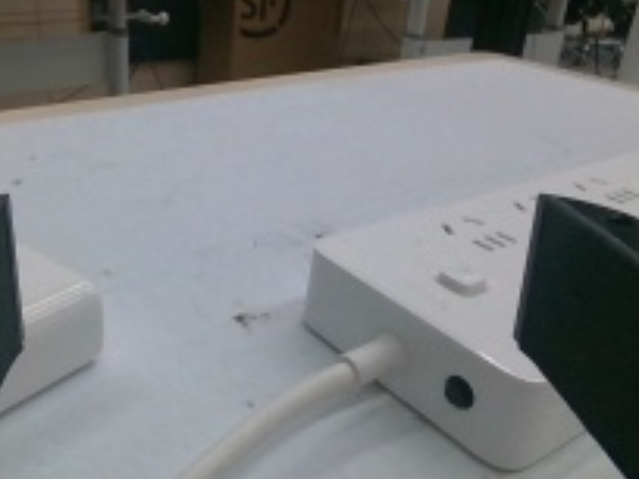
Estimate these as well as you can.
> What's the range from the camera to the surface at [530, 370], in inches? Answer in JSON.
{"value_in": 7.1}
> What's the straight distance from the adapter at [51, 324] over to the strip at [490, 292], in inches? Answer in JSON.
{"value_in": 5.1}
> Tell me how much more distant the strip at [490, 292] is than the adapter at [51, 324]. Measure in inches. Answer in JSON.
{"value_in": 1.2}
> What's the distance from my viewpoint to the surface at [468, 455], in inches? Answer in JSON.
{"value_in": 7.6}
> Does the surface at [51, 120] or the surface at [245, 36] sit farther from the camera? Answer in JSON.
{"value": "surface at [245, 36]"}
